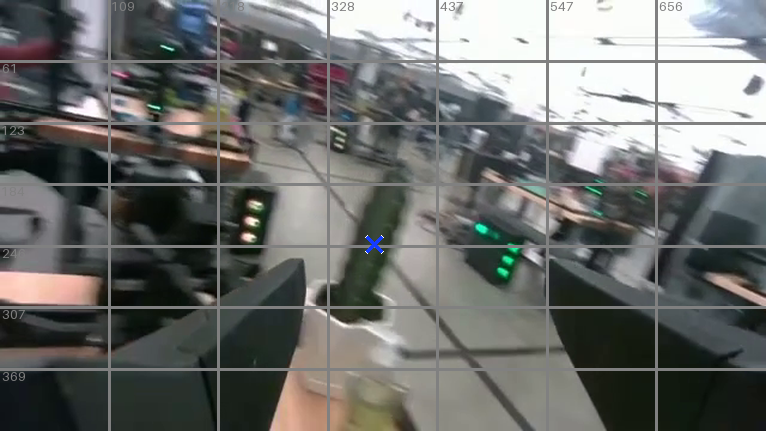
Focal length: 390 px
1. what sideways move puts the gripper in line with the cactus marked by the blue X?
Left by 22 mm.
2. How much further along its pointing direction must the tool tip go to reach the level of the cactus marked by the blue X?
Around 403 mm.
